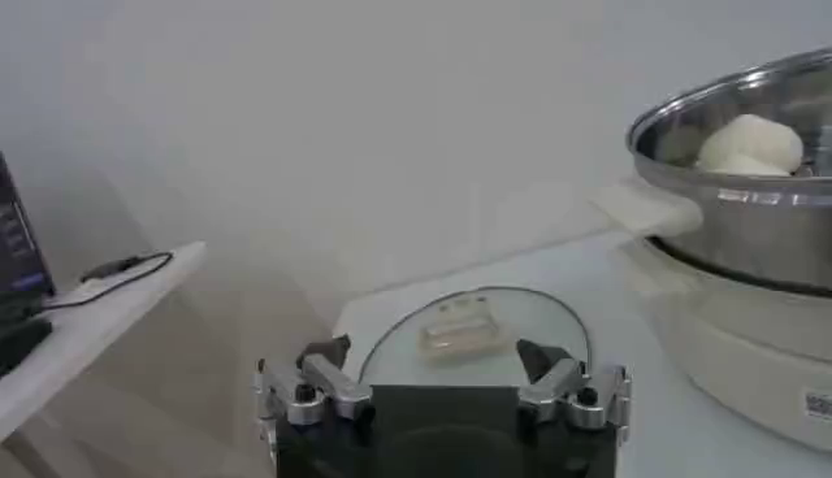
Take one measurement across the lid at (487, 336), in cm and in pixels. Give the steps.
Real size ~ 27.7 cm
Edge pixels: (385, 336), (586, 336)
Apparent size = 586 - 385 = 201 px
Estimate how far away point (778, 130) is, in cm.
36.9
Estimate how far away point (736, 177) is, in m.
0.25
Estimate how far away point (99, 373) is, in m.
0.96
